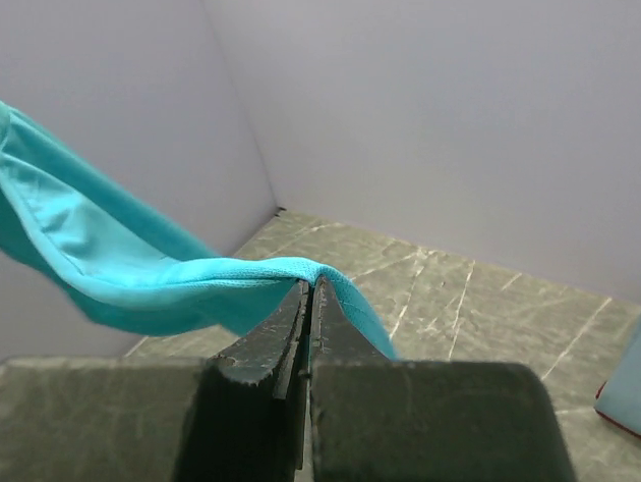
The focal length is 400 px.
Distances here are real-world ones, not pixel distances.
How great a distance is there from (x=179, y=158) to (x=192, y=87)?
0.520ft

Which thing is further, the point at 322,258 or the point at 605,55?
the point at 322,258

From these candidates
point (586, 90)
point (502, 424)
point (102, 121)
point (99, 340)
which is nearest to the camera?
point (502, 424)

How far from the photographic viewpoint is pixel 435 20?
0.580 m

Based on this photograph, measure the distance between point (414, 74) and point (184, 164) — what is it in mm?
538

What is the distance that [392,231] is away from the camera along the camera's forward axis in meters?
0.940

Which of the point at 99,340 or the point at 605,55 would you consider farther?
the point at 99,340

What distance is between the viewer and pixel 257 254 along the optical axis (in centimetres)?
101.7

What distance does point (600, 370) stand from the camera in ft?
1.973

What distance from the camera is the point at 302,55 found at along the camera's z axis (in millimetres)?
774

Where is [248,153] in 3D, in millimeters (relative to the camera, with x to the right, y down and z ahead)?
(-188, -230, 1051)

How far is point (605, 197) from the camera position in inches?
23.17

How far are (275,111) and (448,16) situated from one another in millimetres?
462

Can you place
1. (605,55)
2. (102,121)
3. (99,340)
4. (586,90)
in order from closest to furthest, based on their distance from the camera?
(605,55), (586,90), (102,121), (99,340)

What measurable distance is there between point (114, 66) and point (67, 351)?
22.01 inches

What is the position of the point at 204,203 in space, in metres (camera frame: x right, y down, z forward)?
(-0.284, -0.092, 0.977)

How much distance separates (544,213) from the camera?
2.189 feet

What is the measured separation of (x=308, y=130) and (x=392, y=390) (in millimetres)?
903

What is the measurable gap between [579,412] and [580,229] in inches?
11.13

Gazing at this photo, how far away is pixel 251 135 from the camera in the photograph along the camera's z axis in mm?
1038

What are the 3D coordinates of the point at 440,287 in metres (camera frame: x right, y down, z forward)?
(0.239, 0.094, 0.797)

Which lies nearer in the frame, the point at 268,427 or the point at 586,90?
the point at 268,427

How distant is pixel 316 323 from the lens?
9.9 centimetres
